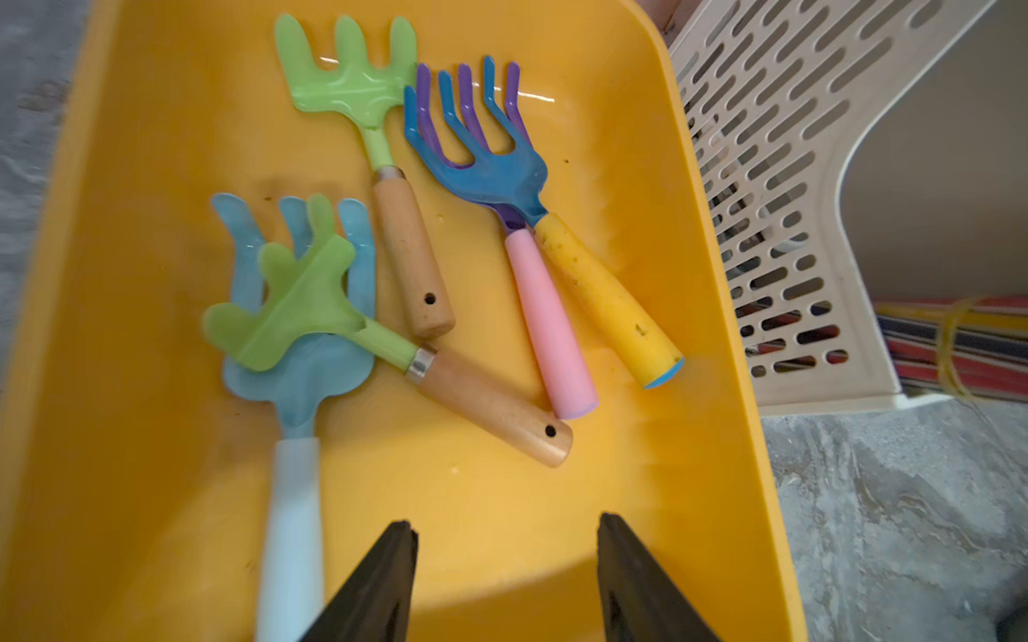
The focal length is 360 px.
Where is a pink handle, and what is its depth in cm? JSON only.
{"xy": [558, 355], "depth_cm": 18.6}
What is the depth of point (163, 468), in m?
0.137
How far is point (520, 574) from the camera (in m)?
0.178
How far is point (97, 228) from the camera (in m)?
0.116
